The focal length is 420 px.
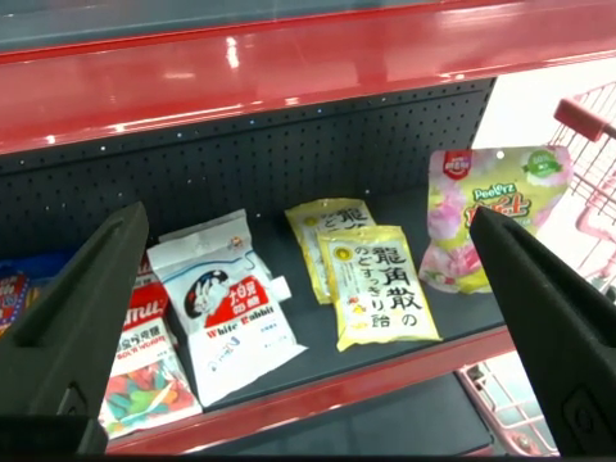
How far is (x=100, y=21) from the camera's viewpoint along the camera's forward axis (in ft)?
0.585

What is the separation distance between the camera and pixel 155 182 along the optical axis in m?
0.578

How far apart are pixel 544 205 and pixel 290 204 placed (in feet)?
1.172

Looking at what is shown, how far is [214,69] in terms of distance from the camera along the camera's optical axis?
0.190 metres

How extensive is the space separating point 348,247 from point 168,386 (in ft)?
1.004

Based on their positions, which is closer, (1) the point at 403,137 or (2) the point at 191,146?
(2) the point at 191,146

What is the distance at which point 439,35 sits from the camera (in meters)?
0.218

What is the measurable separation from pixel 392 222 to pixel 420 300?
16.6 centimetres

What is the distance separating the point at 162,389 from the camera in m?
0.468

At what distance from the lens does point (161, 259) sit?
544mm

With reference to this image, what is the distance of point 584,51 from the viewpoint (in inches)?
9.76

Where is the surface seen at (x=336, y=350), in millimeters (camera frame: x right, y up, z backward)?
(35, -152, -531)

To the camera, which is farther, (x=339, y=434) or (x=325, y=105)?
(x=339, y=434)

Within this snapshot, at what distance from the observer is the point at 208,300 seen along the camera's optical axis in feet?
1.706

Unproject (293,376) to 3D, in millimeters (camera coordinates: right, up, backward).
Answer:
(-19, -177, -504)

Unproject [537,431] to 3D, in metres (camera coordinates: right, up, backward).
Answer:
(0.450, -0.397, -0.848)

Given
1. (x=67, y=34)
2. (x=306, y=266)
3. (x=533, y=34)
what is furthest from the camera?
(x=306, y=266)

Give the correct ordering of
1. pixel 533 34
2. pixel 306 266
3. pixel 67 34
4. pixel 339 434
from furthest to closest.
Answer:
pixel 339 434 → pixel 306 266 → pixel 533 34 → pixel 67 34

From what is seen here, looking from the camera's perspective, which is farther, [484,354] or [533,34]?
[484,354]

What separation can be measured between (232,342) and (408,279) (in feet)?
0.838

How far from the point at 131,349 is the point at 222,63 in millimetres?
398

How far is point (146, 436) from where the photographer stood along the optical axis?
0.451m

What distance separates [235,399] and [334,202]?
1.154ft
